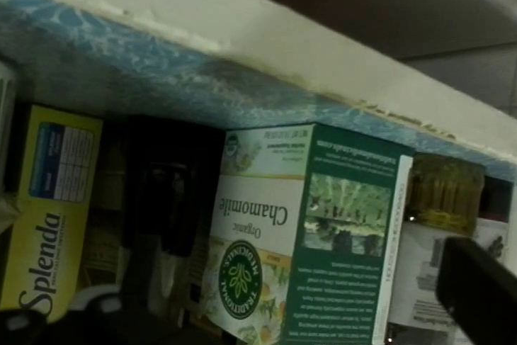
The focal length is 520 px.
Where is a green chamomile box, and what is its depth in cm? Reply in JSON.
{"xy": [307, 214], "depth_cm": 24.4}
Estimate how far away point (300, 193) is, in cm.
24.4
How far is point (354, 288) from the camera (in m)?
0.26
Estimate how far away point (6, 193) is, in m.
0.32
